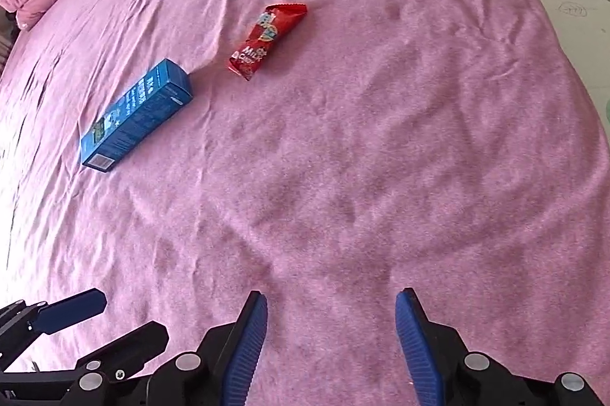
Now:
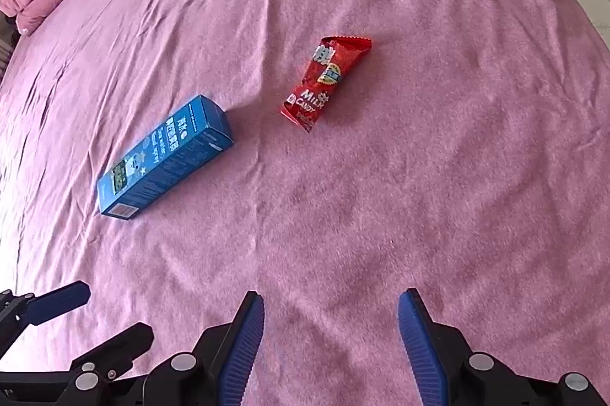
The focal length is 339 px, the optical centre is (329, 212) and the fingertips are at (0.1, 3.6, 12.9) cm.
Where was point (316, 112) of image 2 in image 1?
[255, 64]
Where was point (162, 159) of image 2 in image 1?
[132, 111]
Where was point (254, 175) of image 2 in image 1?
[205, 121]
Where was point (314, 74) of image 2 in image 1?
[256, 35]
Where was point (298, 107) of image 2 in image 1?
[240, 61]
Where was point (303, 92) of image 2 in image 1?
[244, 48]
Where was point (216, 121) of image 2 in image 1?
[178, 80]
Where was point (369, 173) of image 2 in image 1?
[295, 109]
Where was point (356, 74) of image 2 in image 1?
[293, 34]
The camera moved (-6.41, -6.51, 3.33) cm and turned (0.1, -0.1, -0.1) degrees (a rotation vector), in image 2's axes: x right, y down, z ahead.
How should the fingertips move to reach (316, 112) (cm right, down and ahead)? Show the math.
Same point in image 1: (255, 64)
Lens distortion: too large to triangulate
Depth ≈ 28.6 cm
Right of the camera ≈ -1.1 cm
Down from the camera ≈ -8.7 cm
Offset = (right, down, depth) − fingertips = (-1.1, -8.7, 28.6) − (0.1, 3.6, 12.9) = (-1.2, -12.3, 15.7) cm
Is that point where the fingertips would close? no
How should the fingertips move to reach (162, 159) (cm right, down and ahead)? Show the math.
Same point in image 1: (132, 111)
Lens distortion: too large to triangulate
Depth ≈ 30.0 cm
Right of the camera ≈ -16.4 cm
Down from the camera ≈ -5.3 cm
Offset = (right, down, depth) − fingertips = (-16.4, -5.3, 30.0) − (0.1, 3.6, 12.9) = (-16.5, -8.9, 17.1) cm
Is that point where the fingertips would close? no
